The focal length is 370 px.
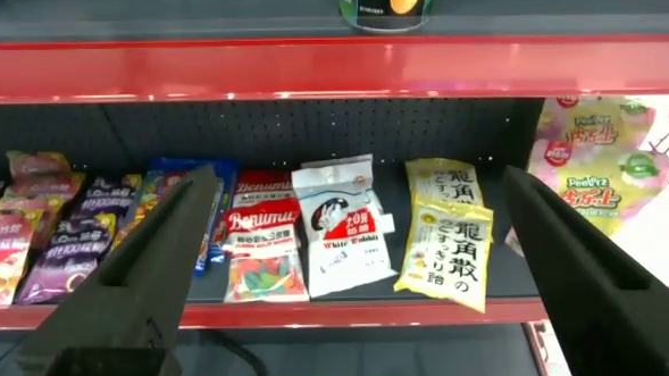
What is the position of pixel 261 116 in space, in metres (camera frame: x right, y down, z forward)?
(-0.129, -0.127, 0.663)

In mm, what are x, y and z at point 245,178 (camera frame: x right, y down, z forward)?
(-170, -17, 716)

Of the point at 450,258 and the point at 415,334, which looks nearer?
the point at 450,258

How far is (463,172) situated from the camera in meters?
0.712

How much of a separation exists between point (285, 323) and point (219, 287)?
0.115 m

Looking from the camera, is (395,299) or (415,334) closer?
(395,299)

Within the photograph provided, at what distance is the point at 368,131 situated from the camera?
692mm

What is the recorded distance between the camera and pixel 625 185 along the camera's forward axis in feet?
1.681

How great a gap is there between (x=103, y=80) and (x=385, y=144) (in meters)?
0.531

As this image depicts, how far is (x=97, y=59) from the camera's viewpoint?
24.5cm

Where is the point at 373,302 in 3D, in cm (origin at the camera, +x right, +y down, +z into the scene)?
(5.8, 17.4, 56.4)

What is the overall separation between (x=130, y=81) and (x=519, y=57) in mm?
263

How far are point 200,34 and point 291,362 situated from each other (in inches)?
31.74

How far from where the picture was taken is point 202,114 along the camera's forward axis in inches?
25.80

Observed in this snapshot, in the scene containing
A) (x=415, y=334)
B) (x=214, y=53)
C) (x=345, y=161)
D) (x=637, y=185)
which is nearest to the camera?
(x=214, y=53)

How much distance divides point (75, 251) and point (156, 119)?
25.6cm

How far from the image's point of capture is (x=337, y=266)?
57.6 cm

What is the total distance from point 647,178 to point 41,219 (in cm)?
92.5

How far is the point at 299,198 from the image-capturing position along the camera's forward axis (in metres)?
0.629

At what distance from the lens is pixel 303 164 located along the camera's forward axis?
2.277ft

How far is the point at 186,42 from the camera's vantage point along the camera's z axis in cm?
24.5

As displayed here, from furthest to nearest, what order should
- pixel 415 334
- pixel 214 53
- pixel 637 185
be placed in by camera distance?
pixel 415 334, pixel 637 185, pixel 214 53
